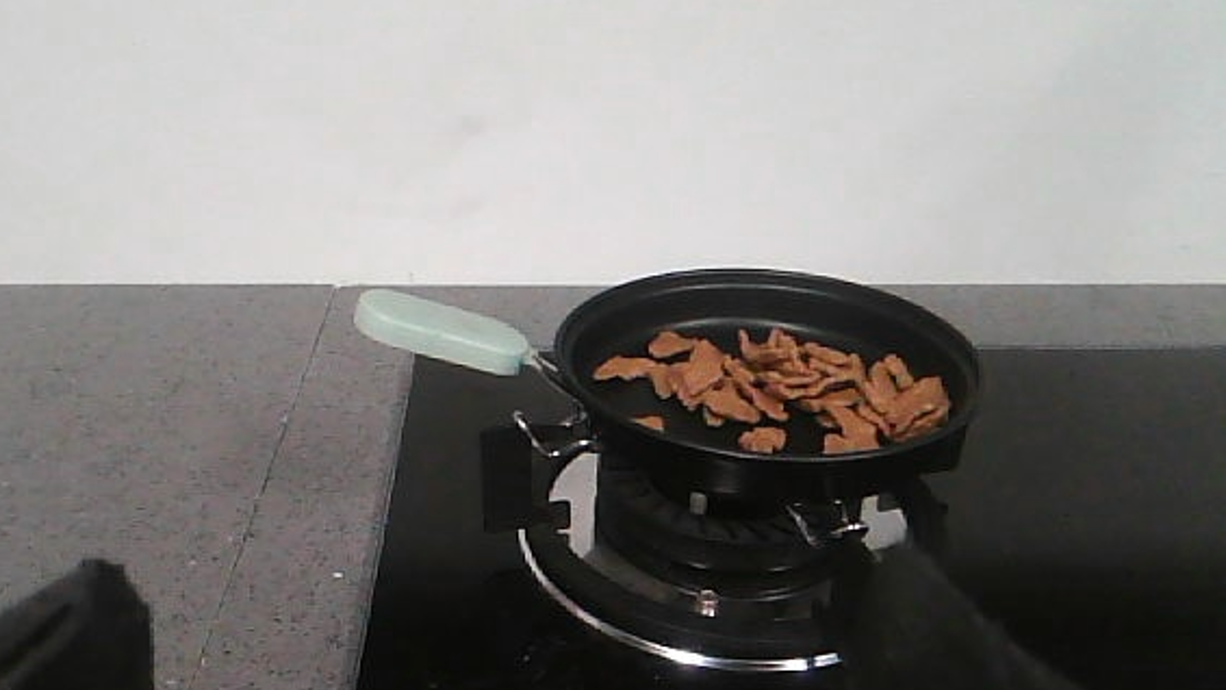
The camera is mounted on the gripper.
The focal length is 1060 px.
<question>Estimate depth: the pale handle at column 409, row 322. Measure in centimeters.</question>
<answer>roughly 38.0 cm</answer>
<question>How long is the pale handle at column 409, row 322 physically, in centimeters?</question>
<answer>roughly 6.4 cm</answer>
